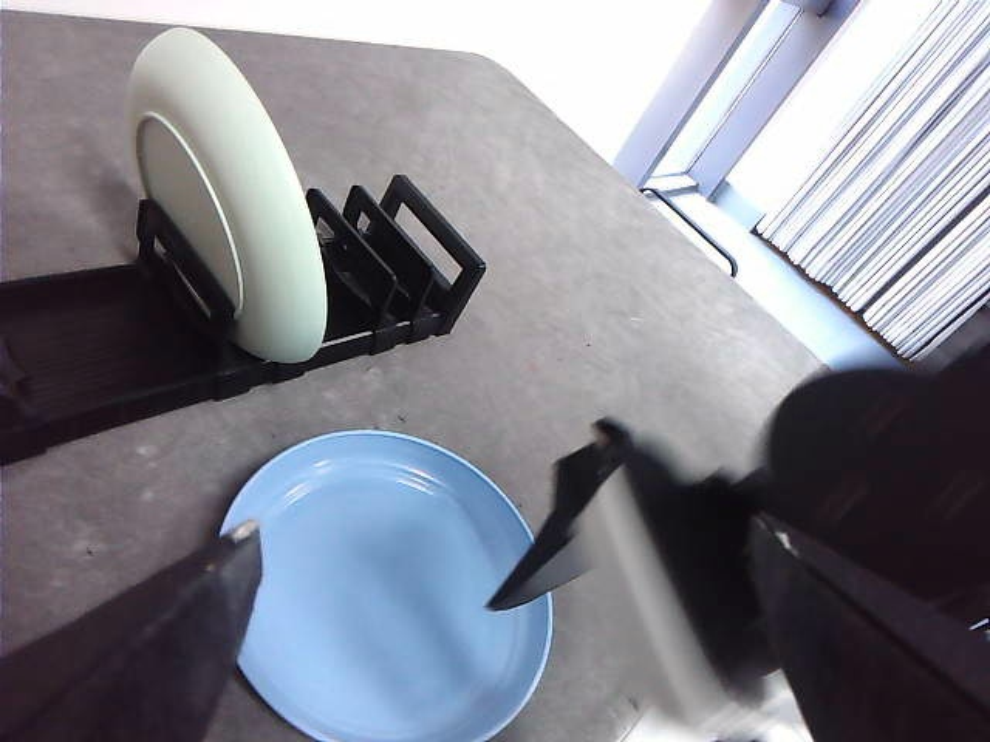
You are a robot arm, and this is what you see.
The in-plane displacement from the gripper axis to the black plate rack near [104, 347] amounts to 25.4 cm left and 7.0 cm down.
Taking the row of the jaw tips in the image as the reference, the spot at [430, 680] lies below it.
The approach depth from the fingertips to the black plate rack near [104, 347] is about 31.6 cm.
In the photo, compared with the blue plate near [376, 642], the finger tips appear higher.
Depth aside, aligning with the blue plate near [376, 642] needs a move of 7.4 cm left and 21.0 cm down.
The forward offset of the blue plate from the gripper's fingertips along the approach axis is 21.2 cm.
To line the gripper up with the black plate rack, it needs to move 25.4 cm left.
